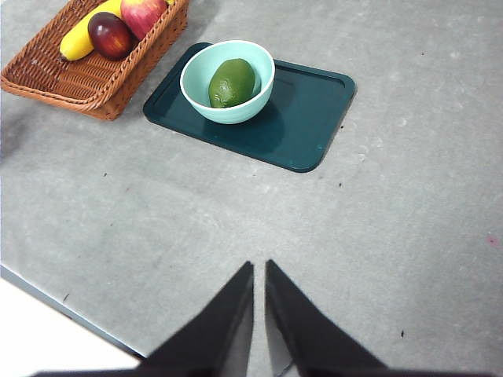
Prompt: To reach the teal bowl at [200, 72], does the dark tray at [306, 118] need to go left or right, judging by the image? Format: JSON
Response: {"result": "left"}

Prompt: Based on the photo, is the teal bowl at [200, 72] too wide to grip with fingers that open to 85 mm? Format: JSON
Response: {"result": true}

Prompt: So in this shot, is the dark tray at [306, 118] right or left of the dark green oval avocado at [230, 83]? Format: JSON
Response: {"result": "right"}

